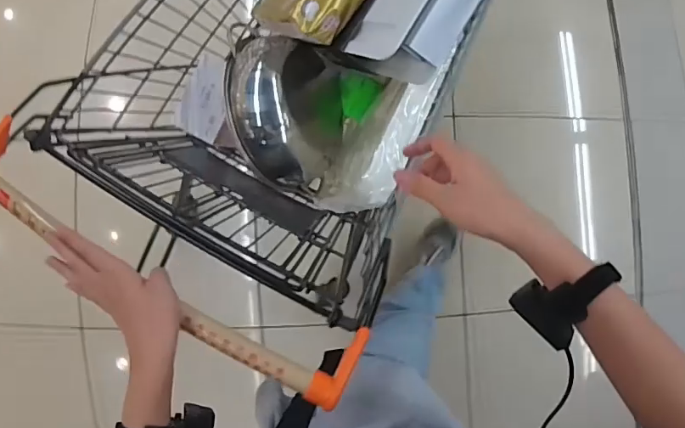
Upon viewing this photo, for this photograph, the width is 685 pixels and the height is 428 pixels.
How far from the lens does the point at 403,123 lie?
776mm

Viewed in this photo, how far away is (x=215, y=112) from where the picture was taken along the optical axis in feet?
3.024

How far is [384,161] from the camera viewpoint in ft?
2.507

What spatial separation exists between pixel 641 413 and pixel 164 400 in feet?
1.398

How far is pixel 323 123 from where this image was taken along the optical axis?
99.3 centimetres

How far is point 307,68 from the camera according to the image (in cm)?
97.4

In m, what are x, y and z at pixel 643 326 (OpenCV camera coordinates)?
(0.238, 0.092, 0.361)

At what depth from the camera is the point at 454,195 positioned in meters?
0.454

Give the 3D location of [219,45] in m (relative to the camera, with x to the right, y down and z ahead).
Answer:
(-0.240, -0.311, 0.929)

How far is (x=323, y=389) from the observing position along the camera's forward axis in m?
0.491

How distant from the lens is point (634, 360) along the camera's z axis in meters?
0.360

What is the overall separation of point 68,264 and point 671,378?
574 mm

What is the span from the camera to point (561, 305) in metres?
0.446

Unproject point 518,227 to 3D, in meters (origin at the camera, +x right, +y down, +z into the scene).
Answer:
(0.146, 0.011, 0.419)
